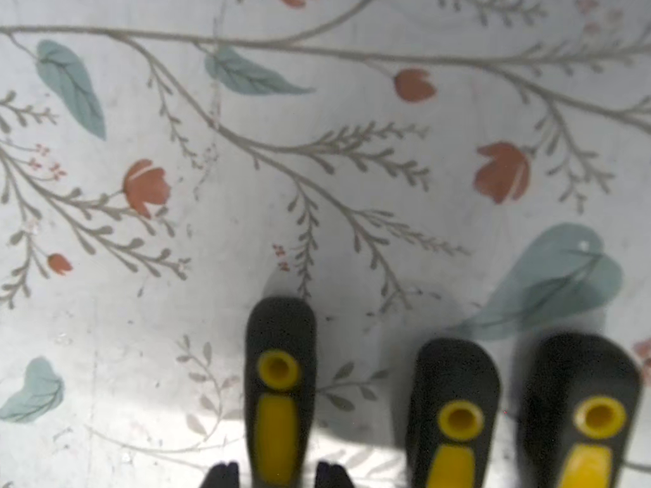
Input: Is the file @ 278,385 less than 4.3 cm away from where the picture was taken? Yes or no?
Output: no
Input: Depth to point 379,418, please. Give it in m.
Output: around 0.105 m
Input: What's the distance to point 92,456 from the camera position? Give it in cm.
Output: around 11.2 cm
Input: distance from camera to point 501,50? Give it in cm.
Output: around 8.7 cm
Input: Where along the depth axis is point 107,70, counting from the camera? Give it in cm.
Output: around 9.0 cm
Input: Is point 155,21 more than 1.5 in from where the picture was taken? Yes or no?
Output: yes
